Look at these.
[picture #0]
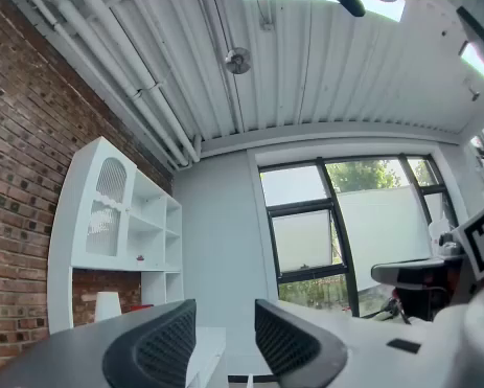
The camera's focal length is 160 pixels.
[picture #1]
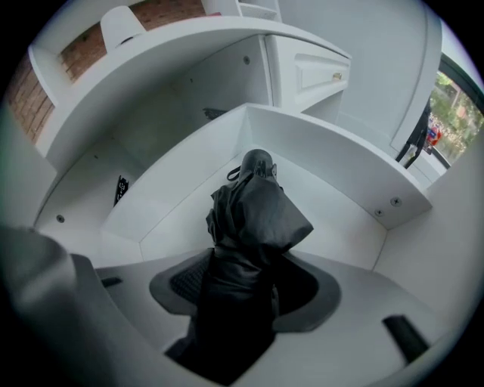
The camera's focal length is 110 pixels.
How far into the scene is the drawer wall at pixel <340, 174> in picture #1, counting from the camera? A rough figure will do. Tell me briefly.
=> It's roughly 0.1 m from the lens.
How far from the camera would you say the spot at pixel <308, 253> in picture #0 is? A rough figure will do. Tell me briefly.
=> Somewhere near 2.0 m.
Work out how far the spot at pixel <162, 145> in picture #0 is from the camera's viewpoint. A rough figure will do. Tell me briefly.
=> It's about 1.7 m away.
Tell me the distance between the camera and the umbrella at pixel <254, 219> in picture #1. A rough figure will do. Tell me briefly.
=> It's about 0.1 m away.
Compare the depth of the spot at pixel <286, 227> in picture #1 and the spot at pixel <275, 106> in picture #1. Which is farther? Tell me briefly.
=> The spot at pixel <275, 106> in picture #1 lies farther out.
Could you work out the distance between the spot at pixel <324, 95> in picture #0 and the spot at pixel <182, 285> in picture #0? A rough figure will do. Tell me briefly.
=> Around 2.7 m.
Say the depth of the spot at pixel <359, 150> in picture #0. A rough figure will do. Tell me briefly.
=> Somewhere near 2.3 m.
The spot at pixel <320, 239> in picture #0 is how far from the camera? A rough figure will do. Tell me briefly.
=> Somewhere near 2.1 m.
